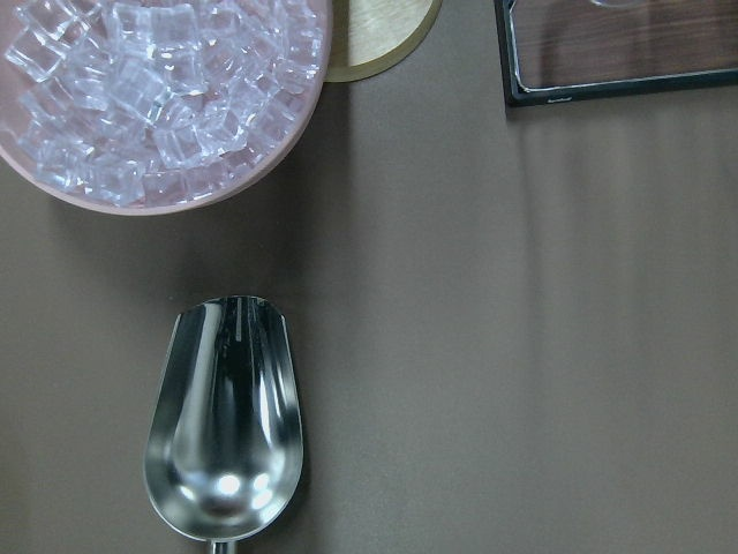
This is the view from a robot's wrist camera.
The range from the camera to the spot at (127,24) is 28.6 cm.
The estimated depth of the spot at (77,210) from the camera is 34.6 cm.
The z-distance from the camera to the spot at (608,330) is 32.9 cm.
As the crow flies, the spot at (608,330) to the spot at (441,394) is 11.0 cm.
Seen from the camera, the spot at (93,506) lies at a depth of 34.1 cm.
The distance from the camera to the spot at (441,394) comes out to 33.3 cm.
